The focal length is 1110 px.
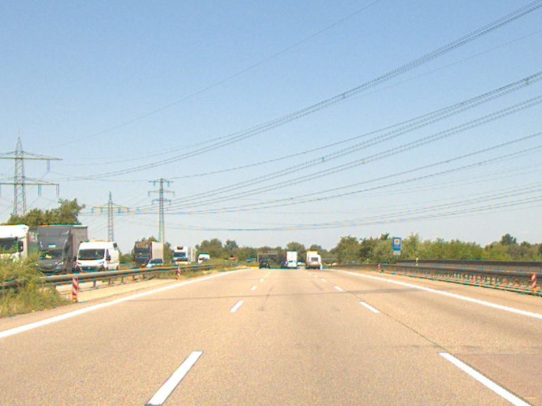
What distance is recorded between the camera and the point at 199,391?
12.2 metres

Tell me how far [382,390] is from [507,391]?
1412 millimetres

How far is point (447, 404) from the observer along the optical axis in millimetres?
11304

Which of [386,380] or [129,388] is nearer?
[129,388]

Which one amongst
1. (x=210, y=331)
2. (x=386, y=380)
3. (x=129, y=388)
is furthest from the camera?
(x=210, y=331)

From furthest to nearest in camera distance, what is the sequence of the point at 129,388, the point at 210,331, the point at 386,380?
1. the point at 210,331
2. the point at 386,380
3. the point at 129,388

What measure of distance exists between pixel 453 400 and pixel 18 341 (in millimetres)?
9788

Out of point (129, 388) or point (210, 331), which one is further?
point (210, 331)

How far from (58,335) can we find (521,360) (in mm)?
9041

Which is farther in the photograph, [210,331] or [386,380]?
[210,331]

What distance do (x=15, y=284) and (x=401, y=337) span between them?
14.2 metres

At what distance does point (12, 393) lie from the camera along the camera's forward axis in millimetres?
12191

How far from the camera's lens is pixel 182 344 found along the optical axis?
18.7 m

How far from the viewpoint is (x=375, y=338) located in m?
19.8

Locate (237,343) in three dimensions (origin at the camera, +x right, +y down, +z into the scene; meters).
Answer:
(-0.57, 2.29, 18.86)

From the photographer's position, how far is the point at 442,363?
15543 mm

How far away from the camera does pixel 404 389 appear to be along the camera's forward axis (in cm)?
1256

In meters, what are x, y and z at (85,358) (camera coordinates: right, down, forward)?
(-2.71, 2.17, 16.22)

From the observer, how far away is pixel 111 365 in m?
15.2

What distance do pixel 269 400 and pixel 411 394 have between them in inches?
64.9

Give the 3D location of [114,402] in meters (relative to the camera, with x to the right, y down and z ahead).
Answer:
(-1.60, 1.95, 11.35)

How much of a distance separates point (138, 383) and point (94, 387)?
0.57m

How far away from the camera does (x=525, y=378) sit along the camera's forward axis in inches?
538
